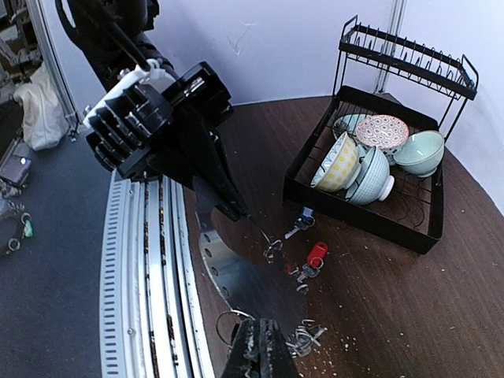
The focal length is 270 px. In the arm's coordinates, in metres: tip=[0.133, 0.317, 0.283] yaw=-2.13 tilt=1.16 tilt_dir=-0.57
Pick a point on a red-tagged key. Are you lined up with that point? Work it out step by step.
Red-tagged key: at (319, 251)
Spot straight below the gripper: (255, 373)
Offset right in the picture ≈ 0.104 m
Offset up in the picture ≈ 0.185 m
Picture right, in the arm's axes = (cos(yaw), sin(yaw)) = (cos(-2.13), sin(-2.13)) = (-0.531, -0.848)
Picture up, in the arm's axes = (-sin(yaw), cos(yaw)) = (0.848, -0.531)
Move = offset right × picture right + offset up × picture up = 0.104 × (-0.531, -0.848) + 0.185 × (0.848, -0.531) = (0.102, -0.186) m
Target = tip + move = (0.133, 0.317) + (0.102, -0.186) = (0.235, 0.131) m
Distance to move = √(0.102² + (-0.186)²) = 0.212 m
Lined up (within 0.02 m)? 0.212 ≥ 0.02, so no
